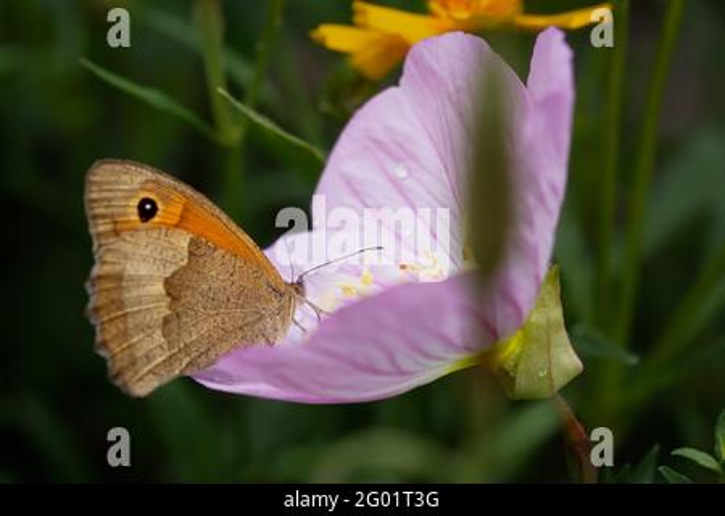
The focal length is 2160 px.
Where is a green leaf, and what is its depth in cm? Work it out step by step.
Position in the image: (152, 97)
Edges: (81, 60), (216, 136)
Apparent size = sqrt((216 - 81)^2 + (136 - 60)^2) = 155 px
Actual size ≈ 1.8 cm
Depth = focal length * actual size / apparent size = 2160 * 1.8 / 155 = 25.1 cm
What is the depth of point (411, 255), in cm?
22.7
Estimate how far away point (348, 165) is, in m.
0.23
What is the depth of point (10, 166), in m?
0.32
